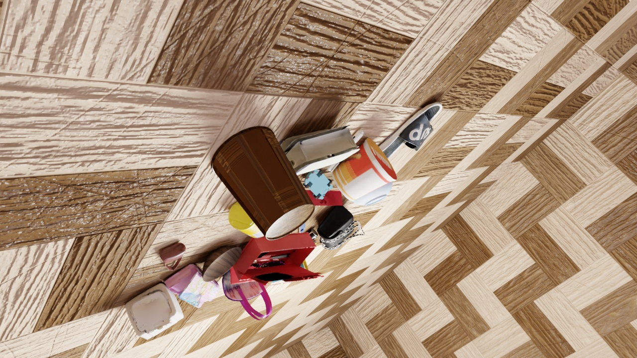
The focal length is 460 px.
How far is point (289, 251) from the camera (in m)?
1.398
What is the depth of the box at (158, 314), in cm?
106.9
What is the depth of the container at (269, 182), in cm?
81.5
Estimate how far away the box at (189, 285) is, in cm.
119.5
